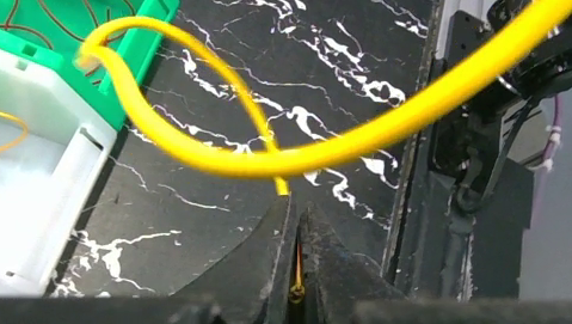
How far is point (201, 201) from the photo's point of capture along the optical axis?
37.7 cm

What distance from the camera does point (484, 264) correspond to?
1.444 feet

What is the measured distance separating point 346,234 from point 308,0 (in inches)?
8.91

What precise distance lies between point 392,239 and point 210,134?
0.168m

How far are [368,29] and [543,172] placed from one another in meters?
0.227

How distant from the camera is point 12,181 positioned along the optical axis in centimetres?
33.8

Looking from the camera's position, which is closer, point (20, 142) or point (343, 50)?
point (20, 142)

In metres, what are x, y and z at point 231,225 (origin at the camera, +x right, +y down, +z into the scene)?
(-0.039, 0.046, 0.378)

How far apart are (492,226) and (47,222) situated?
1.182 feet

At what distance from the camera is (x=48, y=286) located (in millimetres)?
324

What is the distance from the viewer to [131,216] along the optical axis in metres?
0.357

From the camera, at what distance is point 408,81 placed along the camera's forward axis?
0.491 m

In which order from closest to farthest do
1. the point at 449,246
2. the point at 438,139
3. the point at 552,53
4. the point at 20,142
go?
the point at 20,142 < the point at 552,53 < the point at 449,246 < the point at 438,139

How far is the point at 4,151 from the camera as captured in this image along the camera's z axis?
1.125 ft

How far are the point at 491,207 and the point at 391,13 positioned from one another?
21.5 cm

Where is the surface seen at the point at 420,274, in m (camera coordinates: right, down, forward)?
(0.110, 0.091, 0.417)

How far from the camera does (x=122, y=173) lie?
14.41 inches

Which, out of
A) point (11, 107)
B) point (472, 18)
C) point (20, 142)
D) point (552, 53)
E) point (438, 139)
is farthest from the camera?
point (472, 18)

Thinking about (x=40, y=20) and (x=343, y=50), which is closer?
(x=40, y=20)

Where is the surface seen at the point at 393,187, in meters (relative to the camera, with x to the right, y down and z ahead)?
(0.092, 0.021, 0.439)

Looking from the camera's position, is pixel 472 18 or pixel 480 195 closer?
pixel 480 195

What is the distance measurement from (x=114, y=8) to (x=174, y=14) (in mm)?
51

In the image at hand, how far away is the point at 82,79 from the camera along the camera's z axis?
1.027 ft
